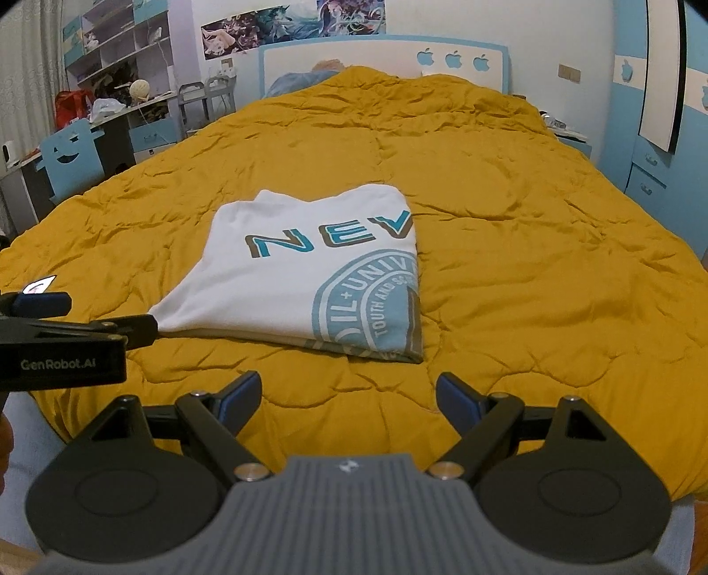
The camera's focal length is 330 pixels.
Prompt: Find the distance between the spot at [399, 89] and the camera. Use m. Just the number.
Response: 1.298

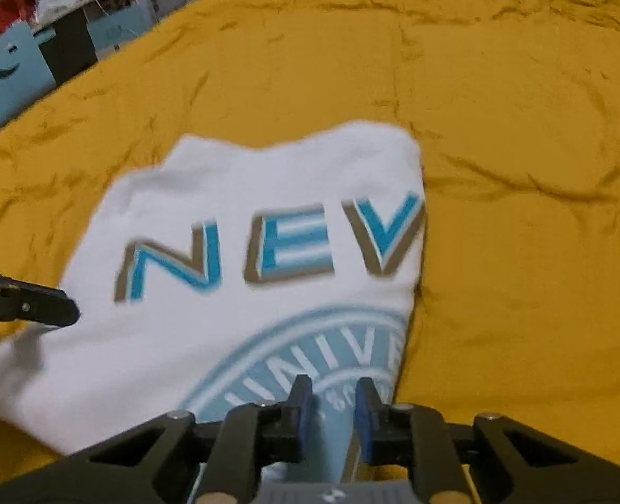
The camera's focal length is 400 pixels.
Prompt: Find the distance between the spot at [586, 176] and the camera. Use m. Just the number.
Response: 0.265

